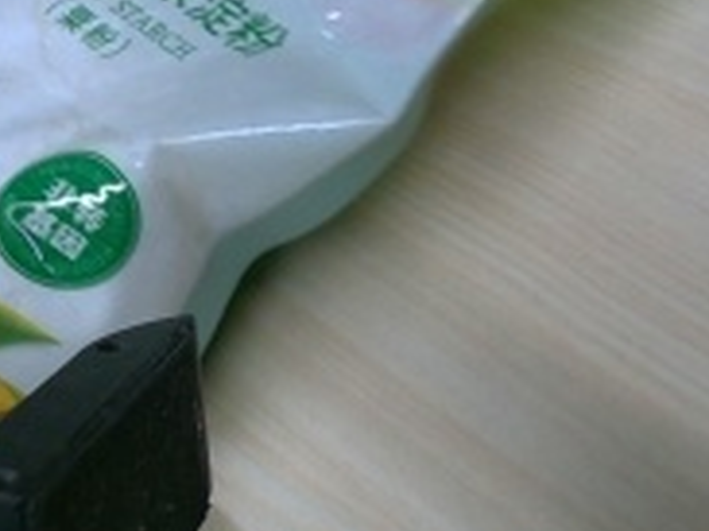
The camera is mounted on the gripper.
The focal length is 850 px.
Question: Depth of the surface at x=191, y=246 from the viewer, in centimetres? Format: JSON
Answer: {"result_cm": 16.4}

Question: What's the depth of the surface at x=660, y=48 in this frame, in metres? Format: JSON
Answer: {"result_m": 0.173}

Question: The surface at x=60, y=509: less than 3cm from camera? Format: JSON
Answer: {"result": false}

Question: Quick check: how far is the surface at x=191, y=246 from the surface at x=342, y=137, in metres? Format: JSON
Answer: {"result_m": 0.035}

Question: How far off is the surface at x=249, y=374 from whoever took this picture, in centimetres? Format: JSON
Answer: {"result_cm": 19.0}

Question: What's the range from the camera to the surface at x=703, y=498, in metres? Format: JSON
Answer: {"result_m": 0.141}

